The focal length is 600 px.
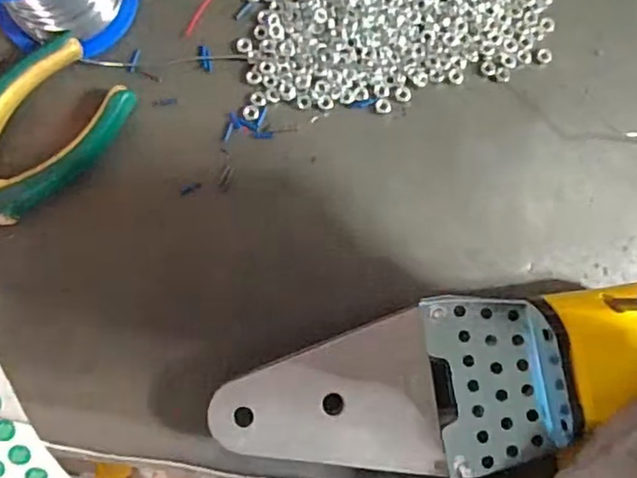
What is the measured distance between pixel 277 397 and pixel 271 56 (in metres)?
0.151

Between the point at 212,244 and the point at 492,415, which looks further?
the point at 212,244

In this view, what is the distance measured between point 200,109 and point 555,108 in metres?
0.169

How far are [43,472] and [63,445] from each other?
0.056 feet

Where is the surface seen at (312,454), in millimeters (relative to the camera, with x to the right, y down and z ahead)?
(-2, 85, 244)

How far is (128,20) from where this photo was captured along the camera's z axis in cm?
27.7

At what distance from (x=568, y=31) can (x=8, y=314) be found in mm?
291

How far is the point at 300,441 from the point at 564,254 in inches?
5.80

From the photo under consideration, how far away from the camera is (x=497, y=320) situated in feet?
0.817

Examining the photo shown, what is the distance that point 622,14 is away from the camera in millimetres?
295

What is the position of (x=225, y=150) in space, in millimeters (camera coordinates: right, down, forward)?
(-43, -41, 277)

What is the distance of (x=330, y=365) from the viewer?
0.248 m

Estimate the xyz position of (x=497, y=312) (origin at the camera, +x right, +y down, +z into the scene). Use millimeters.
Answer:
(72, 29, 249)

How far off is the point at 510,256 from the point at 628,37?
0.125 meters

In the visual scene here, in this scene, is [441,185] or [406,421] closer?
[406,421]

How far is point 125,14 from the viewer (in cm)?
27.7

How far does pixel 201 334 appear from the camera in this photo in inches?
10.73

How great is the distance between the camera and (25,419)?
10.45 inches

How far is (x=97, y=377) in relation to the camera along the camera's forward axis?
0.267 m

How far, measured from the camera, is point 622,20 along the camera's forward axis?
0.295 metres

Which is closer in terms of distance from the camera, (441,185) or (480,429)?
(480,429)
